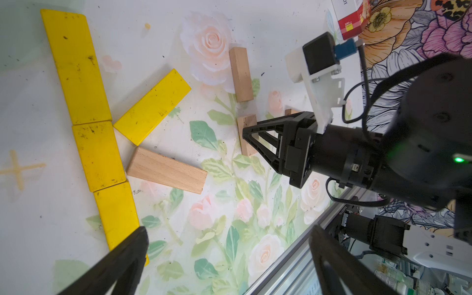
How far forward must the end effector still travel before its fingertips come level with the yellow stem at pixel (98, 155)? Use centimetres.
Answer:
Approx. 7.2 centimetres.
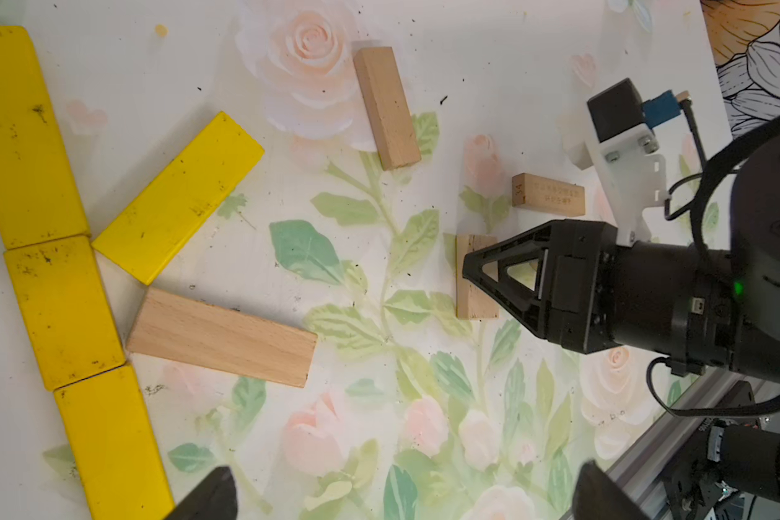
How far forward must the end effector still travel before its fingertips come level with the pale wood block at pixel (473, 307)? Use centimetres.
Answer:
Approx. 19.6 centimetres.
